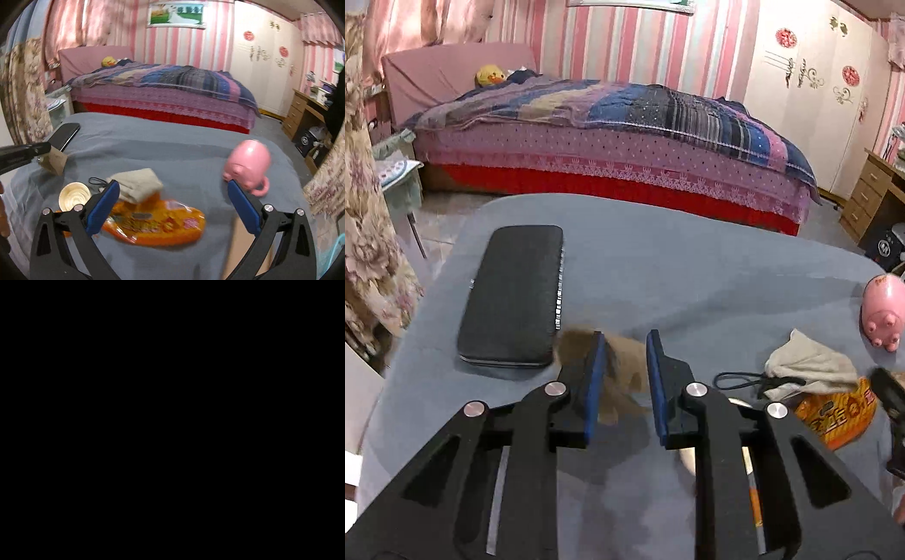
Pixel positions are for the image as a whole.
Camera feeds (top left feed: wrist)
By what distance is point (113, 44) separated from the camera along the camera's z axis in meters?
2.053

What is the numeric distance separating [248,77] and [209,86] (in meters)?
1.558

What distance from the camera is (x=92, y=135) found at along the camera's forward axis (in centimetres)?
29.3

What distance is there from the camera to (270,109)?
2.025 metres

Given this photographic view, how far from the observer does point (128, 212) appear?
155 millimetres

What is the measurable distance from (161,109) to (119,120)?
0.796 meters

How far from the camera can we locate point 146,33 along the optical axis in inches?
90.17

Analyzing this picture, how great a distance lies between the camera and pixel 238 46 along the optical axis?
1624 millimetres

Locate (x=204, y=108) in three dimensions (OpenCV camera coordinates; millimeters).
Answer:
(252, -269, 1031)

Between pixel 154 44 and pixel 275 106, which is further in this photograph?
pixel 154 44

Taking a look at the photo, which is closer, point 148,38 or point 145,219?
point 145,219

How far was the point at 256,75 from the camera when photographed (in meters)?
1.811

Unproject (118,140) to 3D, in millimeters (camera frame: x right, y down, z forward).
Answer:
(-122, -2, 281)

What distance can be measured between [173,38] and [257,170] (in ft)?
10.283

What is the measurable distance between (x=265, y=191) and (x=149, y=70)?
156.5 cm

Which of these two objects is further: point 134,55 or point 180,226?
point 134,55

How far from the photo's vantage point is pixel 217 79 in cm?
104.8
